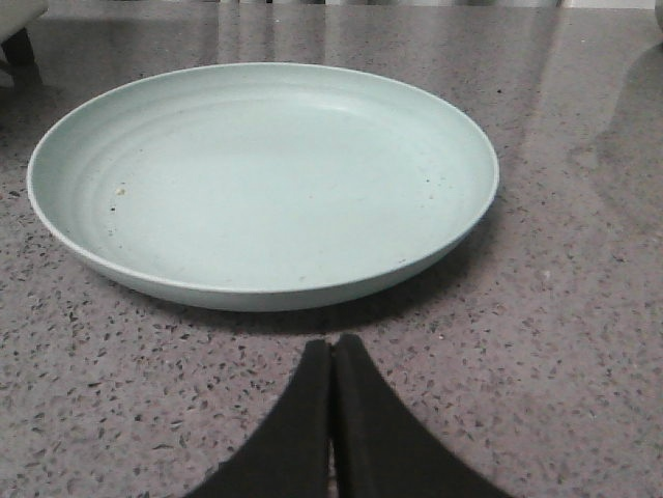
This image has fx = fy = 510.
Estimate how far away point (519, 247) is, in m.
0.224
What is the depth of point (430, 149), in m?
0.270
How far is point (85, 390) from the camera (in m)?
0.158
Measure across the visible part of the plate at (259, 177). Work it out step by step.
Real size ~ 18.3 cm
Edges: (27, 187), (497, 187)
Size in pixels = 497 - 27 = 470 px
